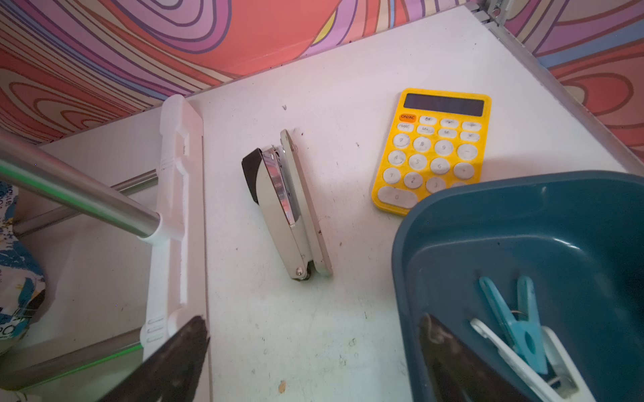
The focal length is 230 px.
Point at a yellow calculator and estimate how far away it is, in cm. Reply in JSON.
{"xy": [434, 148], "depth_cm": 22.0}
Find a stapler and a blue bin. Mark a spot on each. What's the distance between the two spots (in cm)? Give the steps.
Stapler: pixel (271, 166), depth ≈ 24.0 cm
Blue bin: pixel (553, 228), depth ≈ 17.0 cm
Difference in the image plane ≈ 23.2 cm
Depth difference = 24.0 − 17.0 = 7.0 cm
Total distance = √(difference in the image plane² + depth difference²) = √(23.2² + 7.0²) = 24.2 cm
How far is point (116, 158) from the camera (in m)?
0.35
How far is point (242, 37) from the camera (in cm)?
35.2
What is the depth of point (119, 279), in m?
0.25
